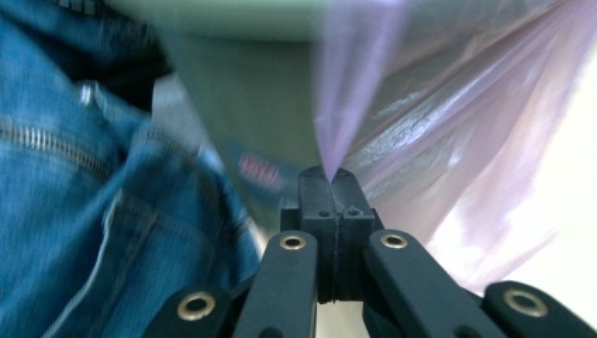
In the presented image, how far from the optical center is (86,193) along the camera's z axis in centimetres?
17.6

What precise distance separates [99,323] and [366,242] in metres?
0.158

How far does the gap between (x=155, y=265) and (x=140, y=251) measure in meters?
0.012

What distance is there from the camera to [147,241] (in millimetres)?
183

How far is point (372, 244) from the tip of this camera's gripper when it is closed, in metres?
0.046

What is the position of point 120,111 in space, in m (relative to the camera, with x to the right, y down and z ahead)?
(-0.130, -0.042, 0.223)

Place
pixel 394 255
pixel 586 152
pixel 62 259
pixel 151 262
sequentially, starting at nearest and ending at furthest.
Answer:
pixel 394 255, pixel 62 259, pixel 151 262, pixel 586 152

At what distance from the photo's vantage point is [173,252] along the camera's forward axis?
0.190 metres

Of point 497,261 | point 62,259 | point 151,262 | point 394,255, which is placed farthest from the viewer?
point 497,261

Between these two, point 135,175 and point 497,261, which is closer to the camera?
point 135,175

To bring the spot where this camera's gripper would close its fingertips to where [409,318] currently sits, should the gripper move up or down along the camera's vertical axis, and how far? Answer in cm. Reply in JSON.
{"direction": "down", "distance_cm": 1.9}

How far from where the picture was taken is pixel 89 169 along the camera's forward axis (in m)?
0.183

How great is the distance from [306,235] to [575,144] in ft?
1.176

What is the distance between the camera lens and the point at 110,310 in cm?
16.4

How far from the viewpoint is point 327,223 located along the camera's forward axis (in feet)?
0.255

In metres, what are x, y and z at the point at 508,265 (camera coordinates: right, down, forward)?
(0.156, 0.071, 0.224)

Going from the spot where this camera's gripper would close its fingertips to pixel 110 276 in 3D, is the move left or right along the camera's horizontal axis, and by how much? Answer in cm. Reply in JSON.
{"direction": "left", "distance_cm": 11.1}

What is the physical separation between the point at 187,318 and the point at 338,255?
40 millimetres

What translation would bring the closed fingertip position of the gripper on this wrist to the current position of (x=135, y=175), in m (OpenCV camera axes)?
(-0.108, -0.003, 0.075)

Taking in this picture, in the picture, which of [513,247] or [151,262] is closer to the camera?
[151,262]

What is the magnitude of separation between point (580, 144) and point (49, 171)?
43.8 cm

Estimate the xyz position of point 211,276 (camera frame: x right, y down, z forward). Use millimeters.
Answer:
(-60, 75, 212)

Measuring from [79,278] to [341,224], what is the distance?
0.156m

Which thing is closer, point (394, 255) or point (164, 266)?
point (394, 255)

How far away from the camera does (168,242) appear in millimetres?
191

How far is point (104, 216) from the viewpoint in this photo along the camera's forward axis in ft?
0.560

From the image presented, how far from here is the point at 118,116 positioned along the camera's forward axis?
0.721 ft
